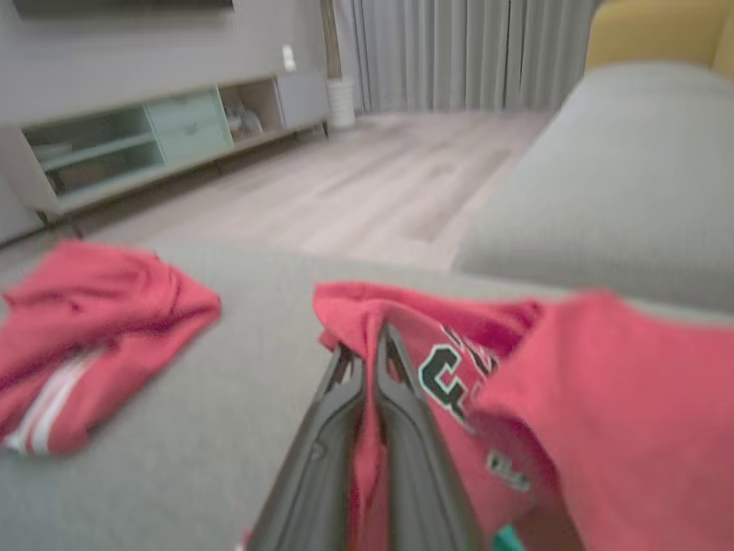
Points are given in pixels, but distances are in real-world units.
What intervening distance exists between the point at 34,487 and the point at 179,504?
0.307 ft

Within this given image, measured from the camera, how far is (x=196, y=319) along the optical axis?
0.30 metres

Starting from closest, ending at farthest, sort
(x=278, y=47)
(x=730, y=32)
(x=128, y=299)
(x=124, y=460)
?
(x=124, y=460), (x=128, y=299), (x=730, y=32), (x=278, y=47)

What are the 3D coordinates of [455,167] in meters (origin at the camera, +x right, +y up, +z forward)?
(0.444, 0.537, 1.943)

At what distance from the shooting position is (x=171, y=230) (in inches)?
65.31

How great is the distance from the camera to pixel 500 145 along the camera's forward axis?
87.05 inches

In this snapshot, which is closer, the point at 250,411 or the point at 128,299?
the point at 250,411

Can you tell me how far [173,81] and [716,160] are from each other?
8.337ft

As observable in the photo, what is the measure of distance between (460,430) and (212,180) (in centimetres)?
246.4

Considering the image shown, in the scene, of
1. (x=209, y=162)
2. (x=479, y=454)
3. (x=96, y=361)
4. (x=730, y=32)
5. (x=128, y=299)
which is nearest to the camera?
(x=479, y=454)

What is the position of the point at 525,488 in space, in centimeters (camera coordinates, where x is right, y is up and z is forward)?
(5.0, -6.7, 11.2)

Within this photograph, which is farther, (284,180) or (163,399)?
(284,180)

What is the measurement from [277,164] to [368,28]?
1.90 meters

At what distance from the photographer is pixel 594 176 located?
21.59 inches

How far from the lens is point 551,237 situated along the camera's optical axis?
0.46 m

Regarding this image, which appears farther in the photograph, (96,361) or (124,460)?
(96,361)

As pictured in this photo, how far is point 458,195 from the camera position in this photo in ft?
5.21

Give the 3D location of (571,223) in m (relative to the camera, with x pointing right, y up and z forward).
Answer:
(0.251, 0.063, 0.466)

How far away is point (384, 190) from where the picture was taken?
177.3 centimetres

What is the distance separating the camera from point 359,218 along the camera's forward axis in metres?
1.51

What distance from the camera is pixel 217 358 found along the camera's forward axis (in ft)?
0.87

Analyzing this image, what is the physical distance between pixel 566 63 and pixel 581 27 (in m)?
0.24

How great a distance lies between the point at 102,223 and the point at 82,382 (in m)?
2.03
